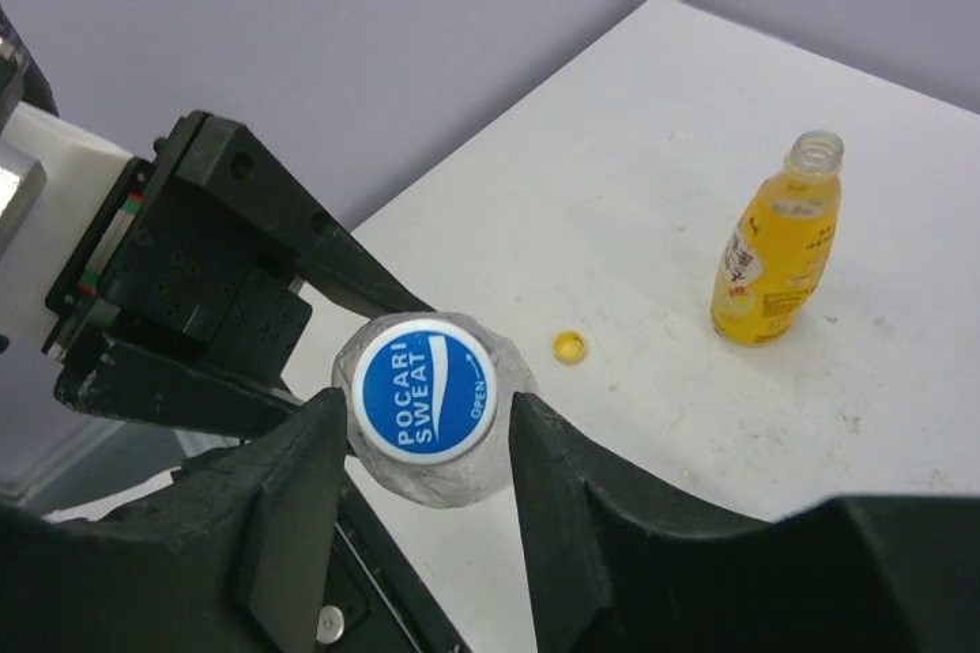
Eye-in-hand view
If y coordinates were measured upward from the bottom edge of the photo, which of the cap near (423,388) or the yellow bottle near (772,261) would have the larger y? -> the yellow bottle
Could the gripper sweep through the whole left half of the photo and hit the yellow bottle near (772,261)? -> no
Suppose a depth-based mist overlay is applied to the picture. Which of the yellow bottle near (772,261) or the cap near (423,388) would be hidden less by the mist? -> the cap
To push the yellow bottle near (772,261) toward the cap near (423,388), which side of the yellow bottle near (772,261) does my hand go on, left or right, from the camera's view? -> right
Does the yellow bottle near (772,261) fail to be nearer the lens than the cap near (423,388)? -> yes
